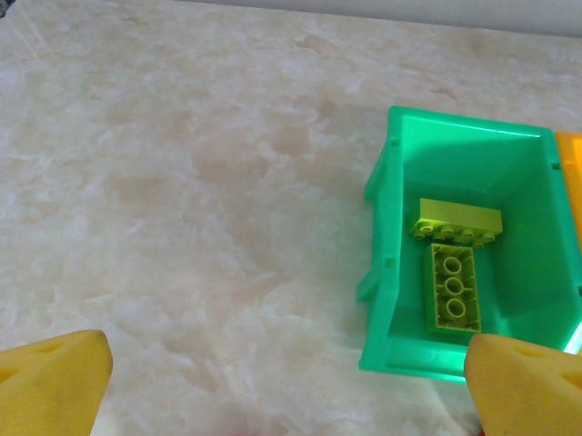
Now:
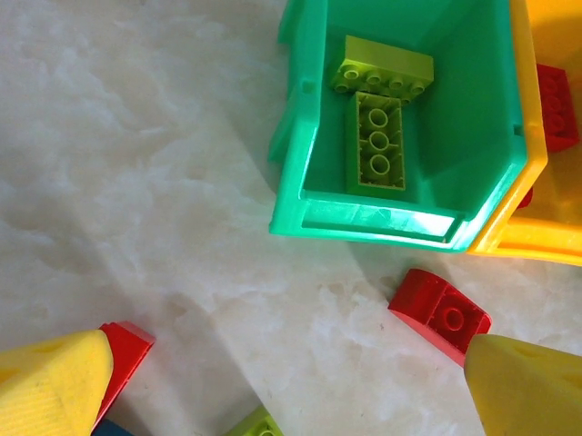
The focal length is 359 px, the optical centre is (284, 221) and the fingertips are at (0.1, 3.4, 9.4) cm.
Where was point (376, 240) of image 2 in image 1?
[455, 381]
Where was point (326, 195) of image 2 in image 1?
[408, 341]
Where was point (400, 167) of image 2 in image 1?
[475, 310]
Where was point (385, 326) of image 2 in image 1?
out of view
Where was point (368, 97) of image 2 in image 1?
[442, 247]
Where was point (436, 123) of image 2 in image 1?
[509, 267]
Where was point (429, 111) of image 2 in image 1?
[501, 257]
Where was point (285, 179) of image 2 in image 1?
[372, 329]
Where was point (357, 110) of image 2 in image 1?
[433, 259]
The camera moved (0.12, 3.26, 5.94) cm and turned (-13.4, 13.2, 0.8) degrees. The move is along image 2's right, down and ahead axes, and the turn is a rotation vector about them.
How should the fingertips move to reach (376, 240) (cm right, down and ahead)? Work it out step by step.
Match in image 1: (455, 381)
Lens distortion: small
Without the rotation = (455, 381) rotated by (13.4, -13.2, -0.8) degrees = (355, 279)
Parallax in y = 279 − 240 = 39 px
Pixels from centre = 279 − 221 = 58 px
Depth = (focal length × move down − pixels from centre × move ahead) ÷ parallax = (359 × 3.26 − 58 × 5.94) ÷ 39 = (1170.34 − 344.52) ÷ 39 = 825.82 ÷ 39 = 21.2 cm
Right of the camera = (x − centre x) × depth ÷ focal length = (376 − 284) × 21.2 ÷ 359 = 5.4 cm
Down from the camera = (y − centre y) × depth ÷ focal length = (240 − 221) × 21.2 ÷ 359 = 1.1 cm
Offset = (right, down, depth) − fingertips = (5.4, 1.1, 21.2) − (0.1, 3.4, 9.4) = (5.3, -2.3, 11.8) cm
Is that point where the fingertips would close? no
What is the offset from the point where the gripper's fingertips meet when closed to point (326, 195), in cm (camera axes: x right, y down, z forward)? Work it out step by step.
Match in image 1: (408, 341)
Lens distortion: small
Without the rotation = (408, 341) rotated by (13.4, -13.2, -0.8) degrees = (318, 248)
Parallax in y = 248 − 195 = 53 px
Pixels from centre = 248 − 221 = 27 px
Depth = (focal length × move down − pixels from centre × move ahead) ÷ parallax = (359 × 3.26 − 27 × 5.94) ÷ 53 = (1170.34 − 160.38) ÷ 53 = 1009.96 ÷ 53 = 19.1 cm
Right of the camera = (x − centre x) × depth ÷ focal length = (326 − 284) × 19.1 ÷ 359 = 2.2 cm
Down from the camera = (y − centre y) × depth ÷ focal length = (195 − 221) × 19.1 ÷ 359 = -1.4 cm
Offset = (right, down, depth) − fingertips = (2.2, -1.4, 19.1) − (0.1, 3.4, 9.4) = (2.1, -4.8, 9.7) cm
Is that point where the fingertips would close? no
